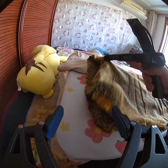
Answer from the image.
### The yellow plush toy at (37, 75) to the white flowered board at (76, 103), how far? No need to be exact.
about 28 cm

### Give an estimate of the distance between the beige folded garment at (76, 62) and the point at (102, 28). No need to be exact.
about 185 cm

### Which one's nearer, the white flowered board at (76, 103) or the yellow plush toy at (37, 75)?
the white flowered board

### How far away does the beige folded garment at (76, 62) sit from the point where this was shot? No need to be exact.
about 29 cm

